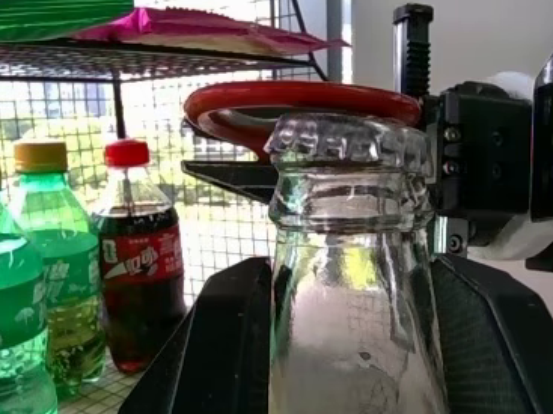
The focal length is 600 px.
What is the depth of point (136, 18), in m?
0.226
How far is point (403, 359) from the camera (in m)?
0.093
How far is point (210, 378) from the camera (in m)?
0.069
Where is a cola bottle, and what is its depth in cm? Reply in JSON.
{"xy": [136, 219], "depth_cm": 38.4}
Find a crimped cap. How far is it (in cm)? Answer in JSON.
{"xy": [323, 139], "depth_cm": 9.5}
